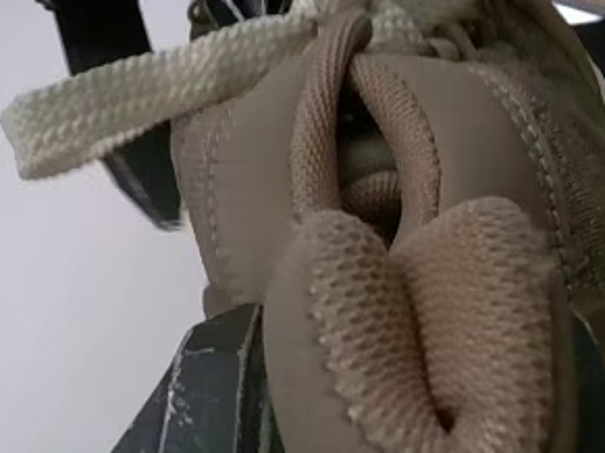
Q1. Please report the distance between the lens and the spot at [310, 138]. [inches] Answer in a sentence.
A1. The spot at [310, 138] is at a depth of 3.8 in.

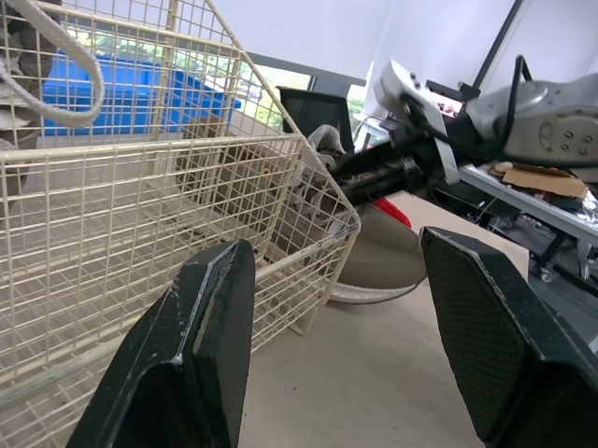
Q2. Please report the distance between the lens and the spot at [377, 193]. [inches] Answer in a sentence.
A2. The spot at [377, 193] is at a depth of 12.5 in.

